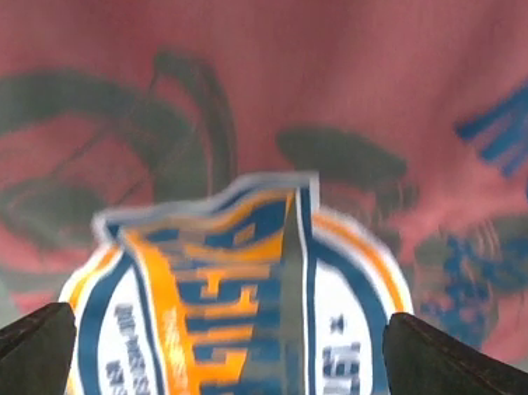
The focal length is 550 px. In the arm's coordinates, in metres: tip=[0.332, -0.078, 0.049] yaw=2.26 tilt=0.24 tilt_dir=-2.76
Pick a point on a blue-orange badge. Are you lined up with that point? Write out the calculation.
Blue-orange badge: at (209, 322)
Going straight down, the gripper lands at: (223, 267)
Gap right in the image ≈ -0.005 m
Gap up in the image ≈ -0.025 m
Image right, in the arm's axes = (cos(yaw), sin(yaw)) = (cos(2.26), sin(2.26)) = (-0.636, 0.772)
Image up, in the arm's axes = (-sin(yaw), cos(yaw)) = (-0.772, -0.636)
Move = gap right · image right + gap up · image up = -0.005 · (-0.636, 0.772) + (-0.025) · (-0.772, -0.636) = (0.022, 0.012) m
Goal = tip + move = (0.332, -0.078) + (0.022, 0.012) = (0.354, -0.066) m
Length of the move = √(0.022² + 0.012²) = 0.025 m
Lined up (within 0.02 m)? 0.025 ≥ 0.02, so no
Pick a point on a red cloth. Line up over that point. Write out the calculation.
Red cloth: at (376, 42)
Going straight down, the gripper lands at: (223, 267)
Gap right in the image ≈ 0.031 m
Gap up in the image ≈ 0.070 m
Image right, in the arm's axes = (cos(yaw), sin(yaw)) = (cos(2.26), sin(2.26)) = (-0.636, 0.772)
Image up, in the arm's axes = (-sin(yaw), cos(yaw)) = (-0.772, -0.636)
Move = gap right · image right + gap up · image up = 0.031 · (-0.636, 0.772) + 0.070 · (-0.772, -0.636) = (-0.074, -0.021) m
Goal = tip + move = (0.332, -0.078) + (-0.074, -0.021) = (0.258, -0.099) m
Length of the move = √((-0.074)² + (-0.021)²) = 0.077 m
Lined up before moving (within 0.02 m)? 0.077 ≥ 0.02, so no
